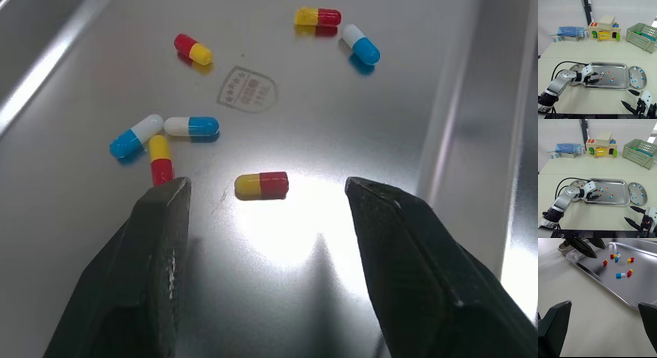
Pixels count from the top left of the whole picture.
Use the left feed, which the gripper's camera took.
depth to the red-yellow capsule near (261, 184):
12.8 centimetres
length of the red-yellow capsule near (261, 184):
1.8 centimetres
